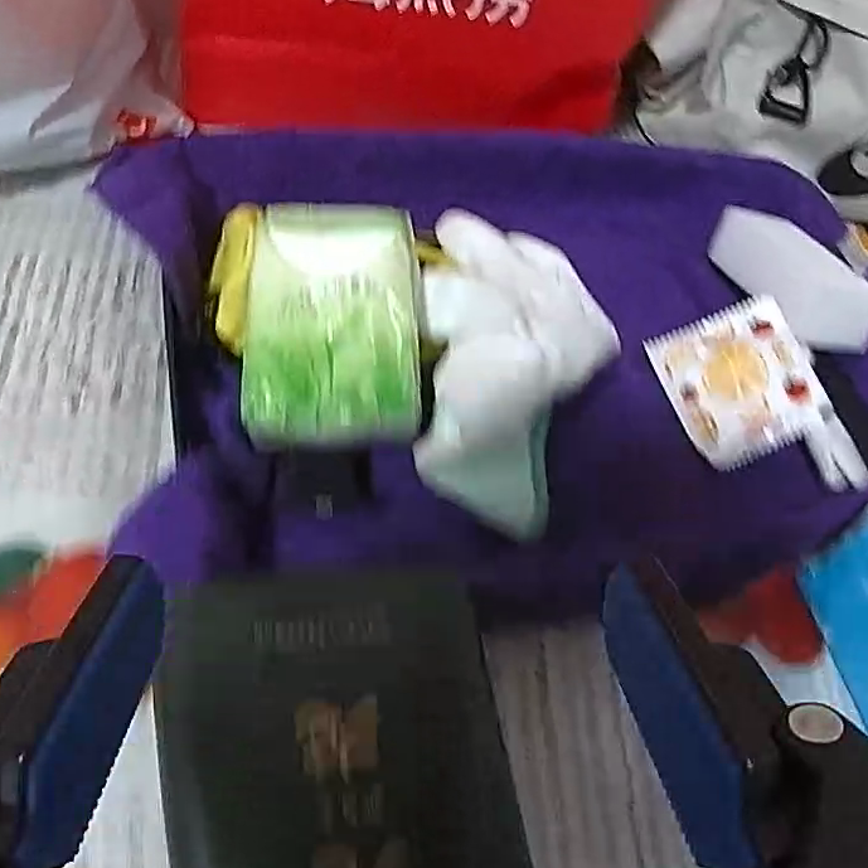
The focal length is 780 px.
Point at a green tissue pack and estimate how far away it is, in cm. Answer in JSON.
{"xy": [329, 326], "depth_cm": 23.7}
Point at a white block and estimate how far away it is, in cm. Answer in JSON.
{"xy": [789, 263], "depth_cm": 32.3}
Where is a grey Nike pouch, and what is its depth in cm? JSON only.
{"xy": [852, 62], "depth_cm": 35.5}
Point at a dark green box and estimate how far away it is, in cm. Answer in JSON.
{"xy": [354, 805], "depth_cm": 14.5}
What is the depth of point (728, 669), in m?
0.082
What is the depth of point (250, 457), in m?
0.243
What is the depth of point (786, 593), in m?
0.263
